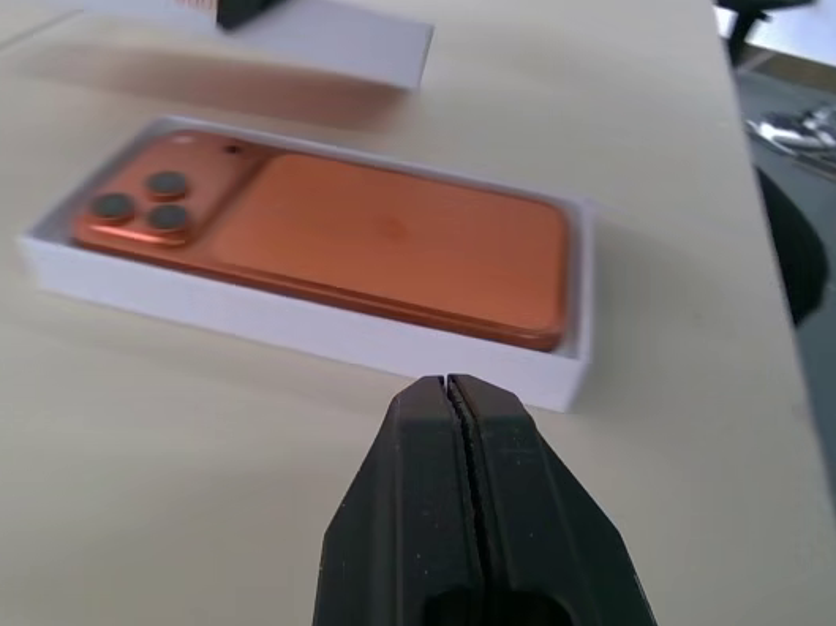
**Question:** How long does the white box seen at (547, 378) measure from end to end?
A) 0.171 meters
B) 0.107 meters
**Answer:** A)

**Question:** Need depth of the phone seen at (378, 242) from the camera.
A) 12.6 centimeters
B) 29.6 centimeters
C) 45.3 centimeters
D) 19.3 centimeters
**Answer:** D)

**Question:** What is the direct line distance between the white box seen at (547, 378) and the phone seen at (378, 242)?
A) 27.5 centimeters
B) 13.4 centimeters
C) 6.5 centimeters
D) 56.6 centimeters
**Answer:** C)

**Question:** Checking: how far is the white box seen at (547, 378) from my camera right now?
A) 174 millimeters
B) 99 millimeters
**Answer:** A)

